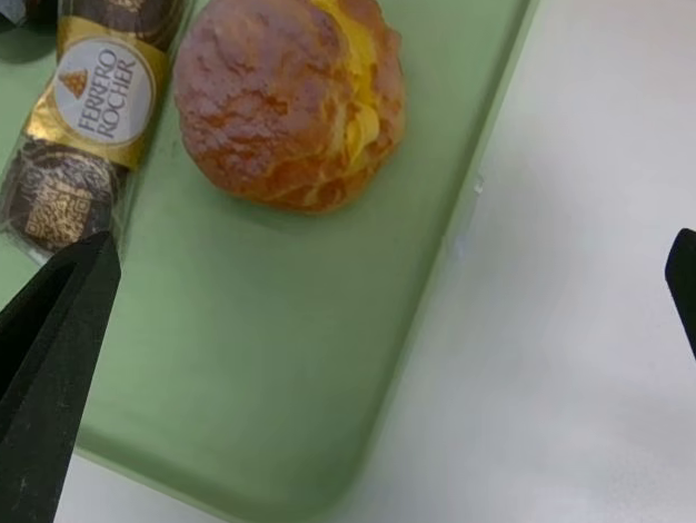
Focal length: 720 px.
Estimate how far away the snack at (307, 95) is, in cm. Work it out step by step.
Real span ≈ 7.3 cm
Edge pixels: (174, 95), (405, 95)
Span in the image = 405 − 174 = 231 px
Distance = focal length × real span / span in the image = 720 × 7.3 / 231 = 22.8 cm
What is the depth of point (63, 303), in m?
0.102
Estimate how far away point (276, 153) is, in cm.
21.3
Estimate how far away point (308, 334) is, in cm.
25.5
